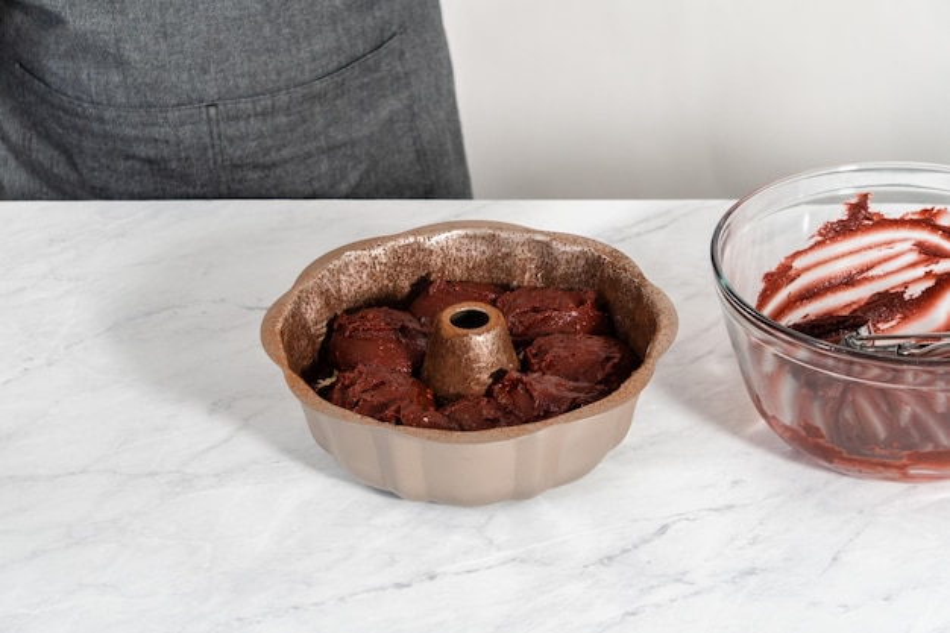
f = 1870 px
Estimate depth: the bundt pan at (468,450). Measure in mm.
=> 1069mm, roughly.
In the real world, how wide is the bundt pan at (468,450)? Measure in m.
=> Around 0.245m, I'd say.
